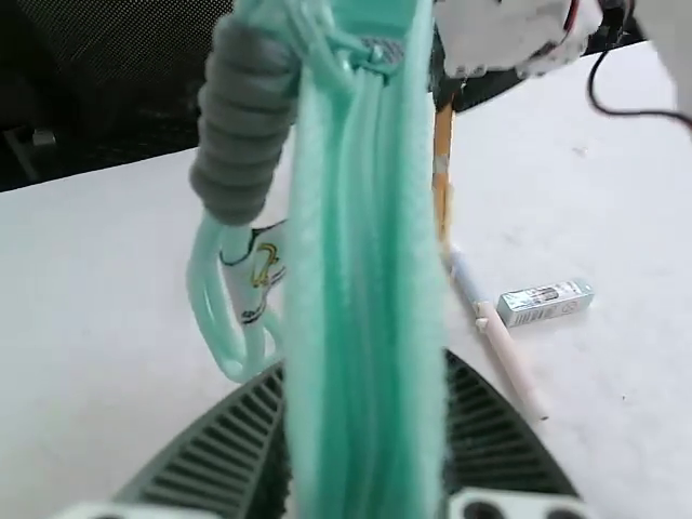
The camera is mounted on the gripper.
Input: How far apart are the small box seen at (543, 301) and the spot at (548, 149) in real space, point to point, in m?
Output: The distance from the small box seen at (543, 301) to the spot at (548, 149) is 0.21 m.
Input: Compared to the small box seen at (543, 301), how much farther from the lens is the spot at (544, 233), in m?
Output: The depth gap between the small box seen at (543, 301) and the farther spot at (544, 233) is 0.07 m.
Input: How much extra depth does the spot at (548, 149) have over the spot at (576, 203), in m?
Output: The depth gap between the spot at (576, 203) and the farther spot at (548, 149) is 0.06 m.
Input: How far does the camera sit from the spot at (50, 448), in m?
Output: Along the camera's viewing axis, the spot at (50, 448) is 0.26 m out.
Input: What's the depth of the spot at (48, 238) in this frame, in m?
Output: The spot at (48, 238) lies at roughly 0.37 m from the camera.
